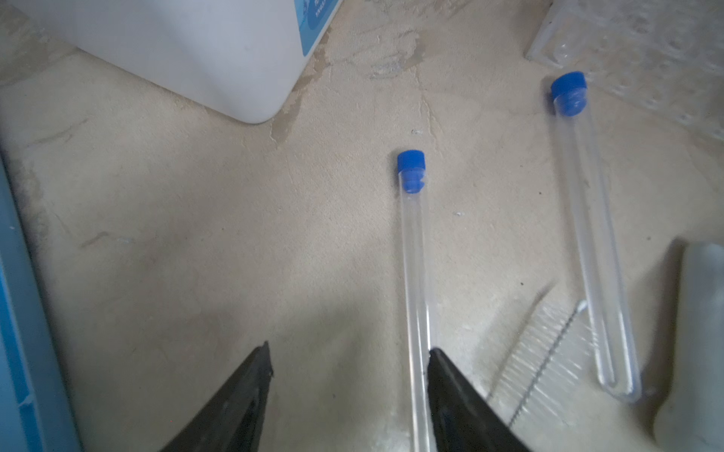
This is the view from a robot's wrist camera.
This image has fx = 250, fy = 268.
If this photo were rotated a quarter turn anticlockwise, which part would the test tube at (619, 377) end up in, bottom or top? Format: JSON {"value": "top"}
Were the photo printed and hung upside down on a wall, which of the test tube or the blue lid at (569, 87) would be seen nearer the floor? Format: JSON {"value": "the blue lid"}
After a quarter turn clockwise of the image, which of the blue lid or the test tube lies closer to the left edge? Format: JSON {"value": "the test tube"}
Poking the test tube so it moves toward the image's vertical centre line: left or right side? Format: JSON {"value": "right"}
